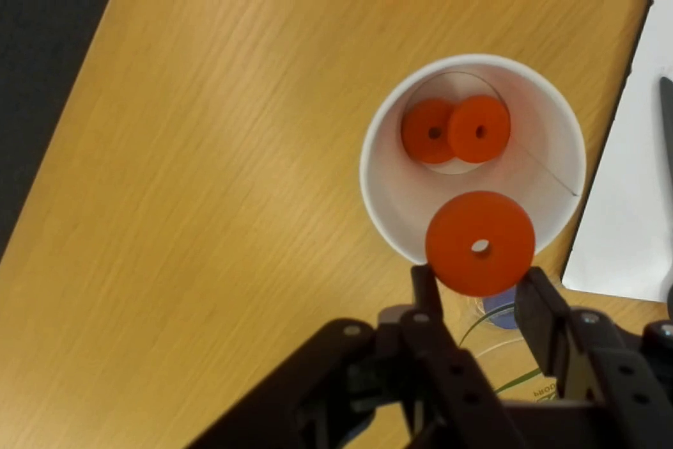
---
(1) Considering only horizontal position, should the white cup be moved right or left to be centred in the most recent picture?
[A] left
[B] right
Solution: A
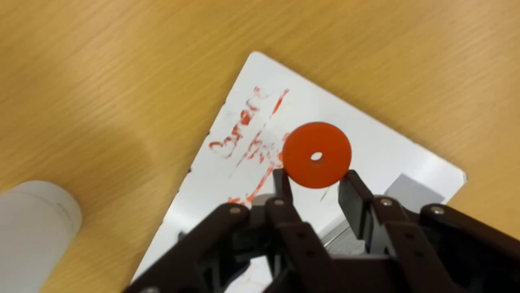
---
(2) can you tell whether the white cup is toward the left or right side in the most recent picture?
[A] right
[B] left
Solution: B
